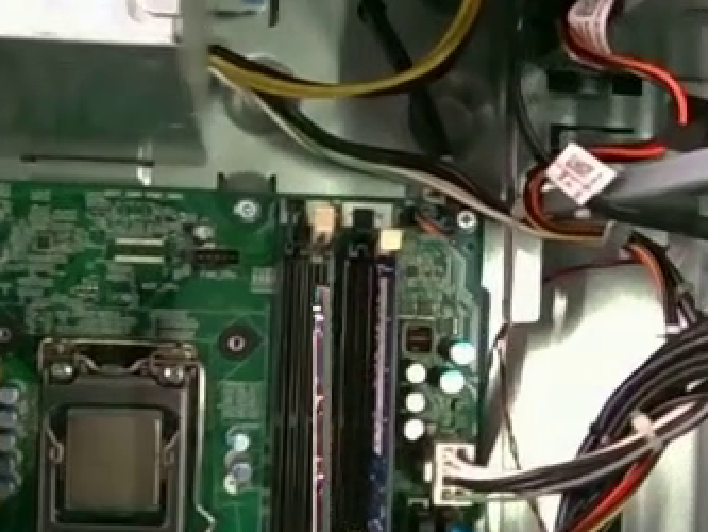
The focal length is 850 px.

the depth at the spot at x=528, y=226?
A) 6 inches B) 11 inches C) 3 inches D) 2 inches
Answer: B)
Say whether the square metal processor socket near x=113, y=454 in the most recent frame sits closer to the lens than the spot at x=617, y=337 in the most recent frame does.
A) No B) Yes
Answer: B)
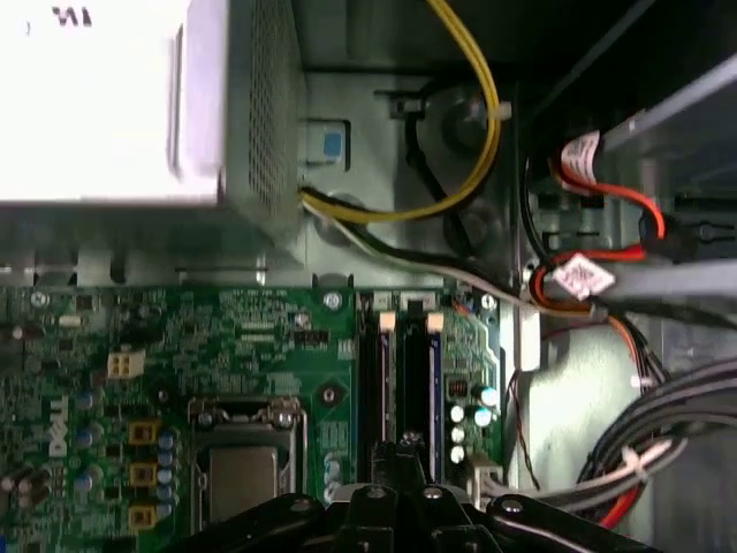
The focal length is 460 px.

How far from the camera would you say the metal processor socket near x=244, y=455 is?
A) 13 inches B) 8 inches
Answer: B)
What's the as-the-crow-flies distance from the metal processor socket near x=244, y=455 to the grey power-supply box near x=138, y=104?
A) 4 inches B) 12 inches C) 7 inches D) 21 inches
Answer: C)
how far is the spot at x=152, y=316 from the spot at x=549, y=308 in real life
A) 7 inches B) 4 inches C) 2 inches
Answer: A)
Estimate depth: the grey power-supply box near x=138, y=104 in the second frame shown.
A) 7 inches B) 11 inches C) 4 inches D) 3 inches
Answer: D)
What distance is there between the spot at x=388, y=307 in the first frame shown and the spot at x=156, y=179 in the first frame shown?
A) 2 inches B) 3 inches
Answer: B)
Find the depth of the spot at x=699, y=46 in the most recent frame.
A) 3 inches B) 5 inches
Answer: B)
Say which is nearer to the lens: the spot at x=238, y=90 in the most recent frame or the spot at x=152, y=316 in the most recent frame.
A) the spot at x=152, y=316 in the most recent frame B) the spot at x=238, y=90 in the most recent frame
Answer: B)
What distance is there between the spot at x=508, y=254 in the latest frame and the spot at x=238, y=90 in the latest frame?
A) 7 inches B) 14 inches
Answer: A)
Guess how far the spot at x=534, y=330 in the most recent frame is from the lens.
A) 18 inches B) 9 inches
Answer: B)
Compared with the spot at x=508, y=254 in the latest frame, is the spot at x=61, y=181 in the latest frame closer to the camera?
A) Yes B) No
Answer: A)
